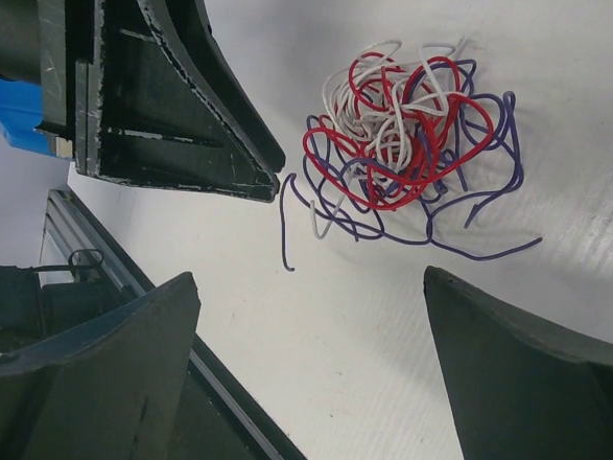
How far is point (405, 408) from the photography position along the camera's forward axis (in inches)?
8.73

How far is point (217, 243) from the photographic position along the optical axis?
1.149 feet

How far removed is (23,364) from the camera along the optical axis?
2.78 inches

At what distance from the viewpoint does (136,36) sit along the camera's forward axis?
0.527 ft

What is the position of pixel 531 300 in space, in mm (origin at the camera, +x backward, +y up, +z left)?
(-179, -32, -100)

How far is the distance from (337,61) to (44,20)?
16.3cm

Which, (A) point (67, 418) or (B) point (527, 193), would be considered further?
(B) point (527, 193)

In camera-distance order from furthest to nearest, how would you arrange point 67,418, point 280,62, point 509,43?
point 280,62
point 509,43
point 67,418

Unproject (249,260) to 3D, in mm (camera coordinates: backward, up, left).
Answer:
(-319, -24, 45)

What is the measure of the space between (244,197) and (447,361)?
117 mm

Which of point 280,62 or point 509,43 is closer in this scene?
point 509,43

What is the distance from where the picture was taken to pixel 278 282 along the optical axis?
296mm

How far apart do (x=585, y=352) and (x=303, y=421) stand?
237mm

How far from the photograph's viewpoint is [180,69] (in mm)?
163

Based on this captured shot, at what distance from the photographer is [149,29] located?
15.8 centimetres

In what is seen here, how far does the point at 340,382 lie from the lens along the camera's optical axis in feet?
0.831

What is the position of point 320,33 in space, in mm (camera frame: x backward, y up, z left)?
(-273, 132, -9)

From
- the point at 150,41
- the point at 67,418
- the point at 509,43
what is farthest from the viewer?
the point at 509,43

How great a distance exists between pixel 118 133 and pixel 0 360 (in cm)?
11.9

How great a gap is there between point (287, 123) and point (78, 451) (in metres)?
0.249

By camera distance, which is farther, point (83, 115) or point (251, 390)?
point (251, 390)

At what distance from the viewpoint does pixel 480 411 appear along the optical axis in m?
0.101

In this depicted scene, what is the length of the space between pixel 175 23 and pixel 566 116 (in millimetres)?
167
